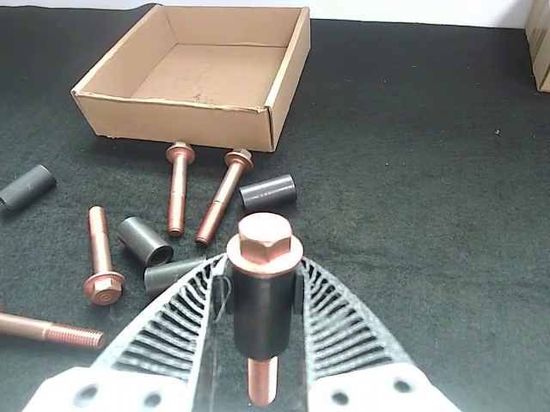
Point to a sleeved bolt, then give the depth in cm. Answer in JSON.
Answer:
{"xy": [262, 304], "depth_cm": 11.7}

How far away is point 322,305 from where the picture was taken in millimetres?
102

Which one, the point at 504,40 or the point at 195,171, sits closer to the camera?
the point at 195,171

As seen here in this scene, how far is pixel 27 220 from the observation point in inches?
11.15

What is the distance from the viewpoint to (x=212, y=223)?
25.4 cm

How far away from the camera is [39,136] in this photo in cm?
34.1

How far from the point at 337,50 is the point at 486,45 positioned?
14.5cm

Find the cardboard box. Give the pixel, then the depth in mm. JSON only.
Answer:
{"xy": [181, 117], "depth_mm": 285}

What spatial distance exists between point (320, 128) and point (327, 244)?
0.386ft

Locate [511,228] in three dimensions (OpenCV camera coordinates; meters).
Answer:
(0.146, 0.017, 0.239)

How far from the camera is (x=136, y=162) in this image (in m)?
0.31

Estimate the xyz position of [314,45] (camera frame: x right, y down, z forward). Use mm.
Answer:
(46, -165, 416)

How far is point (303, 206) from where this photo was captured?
267 millimetres

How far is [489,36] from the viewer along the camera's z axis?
398mm

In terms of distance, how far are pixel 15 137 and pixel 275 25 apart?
0.850ft

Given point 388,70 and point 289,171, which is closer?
point 289,171

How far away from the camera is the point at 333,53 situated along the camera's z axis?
40.2cm

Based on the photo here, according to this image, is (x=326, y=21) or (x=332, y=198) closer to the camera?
(x=332, y=198)

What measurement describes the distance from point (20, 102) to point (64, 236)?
7.40 inches
